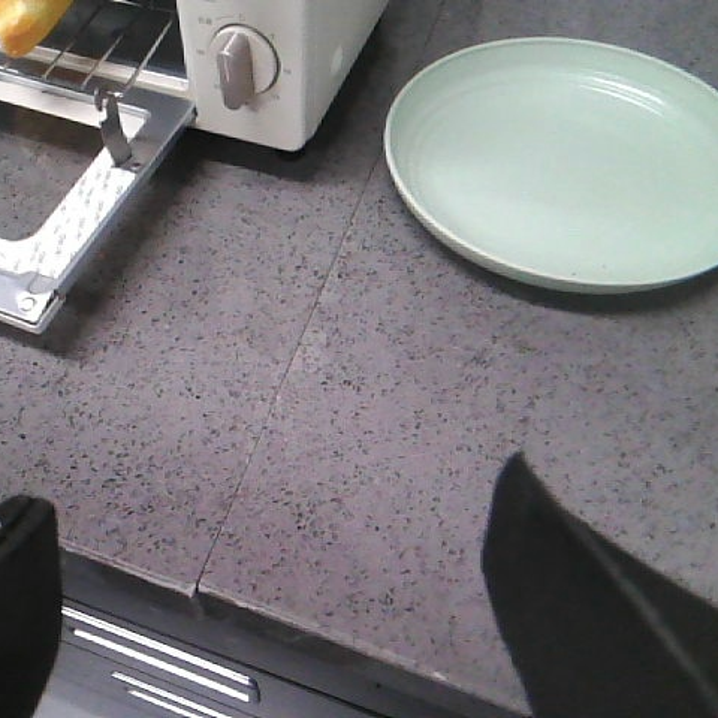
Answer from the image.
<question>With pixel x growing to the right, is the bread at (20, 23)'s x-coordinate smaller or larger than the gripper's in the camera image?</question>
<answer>smaller</answer>
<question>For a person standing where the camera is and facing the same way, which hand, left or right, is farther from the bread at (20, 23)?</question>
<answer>right</answer>
